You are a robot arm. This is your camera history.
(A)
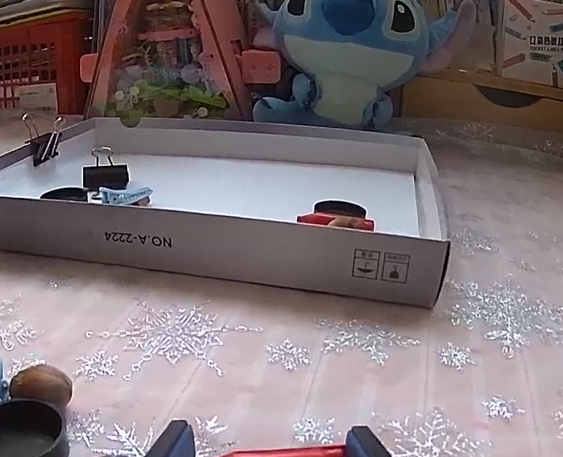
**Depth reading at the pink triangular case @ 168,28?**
about 545 mm

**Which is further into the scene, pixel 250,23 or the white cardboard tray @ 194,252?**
pixel 250,23

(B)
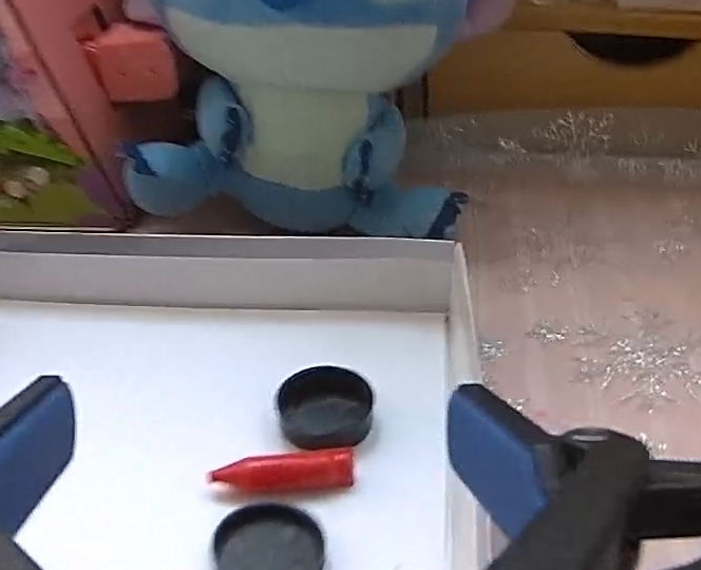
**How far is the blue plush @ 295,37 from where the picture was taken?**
about 319 mm

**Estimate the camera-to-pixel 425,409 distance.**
about 278 mm

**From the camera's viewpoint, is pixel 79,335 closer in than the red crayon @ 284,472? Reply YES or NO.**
NO

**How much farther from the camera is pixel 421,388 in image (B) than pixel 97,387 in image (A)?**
91 mm

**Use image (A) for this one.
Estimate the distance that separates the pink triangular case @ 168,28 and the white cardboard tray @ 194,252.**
about 355 mm

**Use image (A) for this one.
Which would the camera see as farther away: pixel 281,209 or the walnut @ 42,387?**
pixel 281,209

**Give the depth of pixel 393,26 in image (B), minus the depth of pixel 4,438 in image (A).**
161 mm

